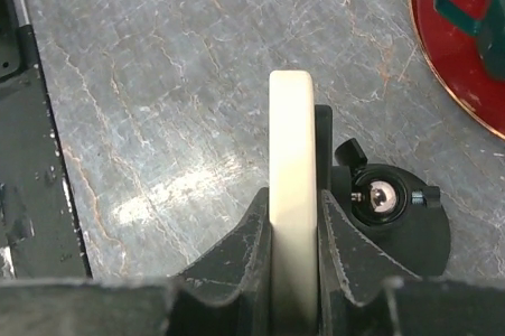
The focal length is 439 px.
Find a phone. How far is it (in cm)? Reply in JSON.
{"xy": [292, 152], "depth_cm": 11.2}
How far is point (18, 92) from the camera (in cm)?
41.5
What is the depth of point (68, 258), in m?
0.372
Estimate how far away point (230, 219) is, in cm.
36.6
